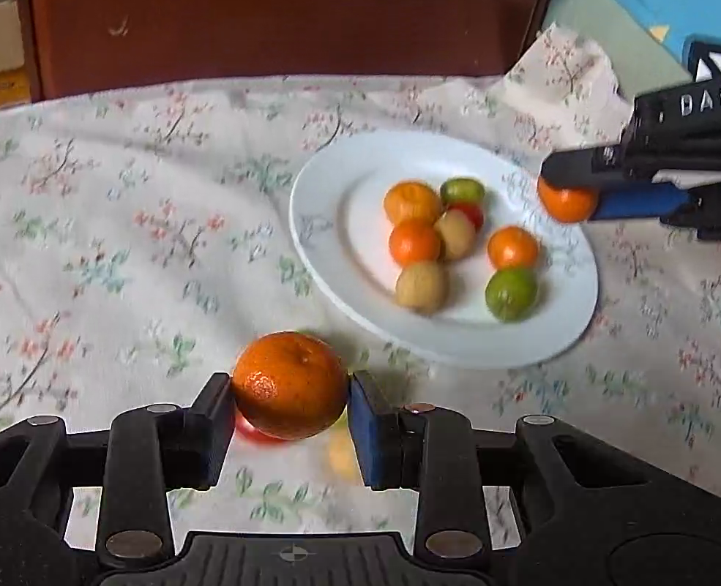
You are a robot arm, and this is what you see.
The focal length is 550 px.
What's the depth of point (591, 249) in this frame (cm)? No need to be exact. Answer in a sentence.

Point (591, 249) sits 37 centimetres from the camera.

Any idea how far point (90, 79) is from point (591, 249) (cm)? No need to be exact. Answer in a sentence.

The actual distance between point (90, 79) and point (591, 249) is close to 39 centimetres.

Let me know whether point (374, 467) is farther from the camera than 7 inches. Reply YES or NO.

NO

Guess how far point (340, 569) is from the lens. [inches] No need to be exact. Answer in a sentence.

Measured from the camera, point (340, 569) is 2 inches away.

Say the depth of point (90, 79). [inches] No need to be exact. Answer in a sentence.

Point (90, 79) lies at roughly 14 inches from the camera.

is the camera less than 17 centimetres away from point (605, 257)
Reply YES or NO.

NO

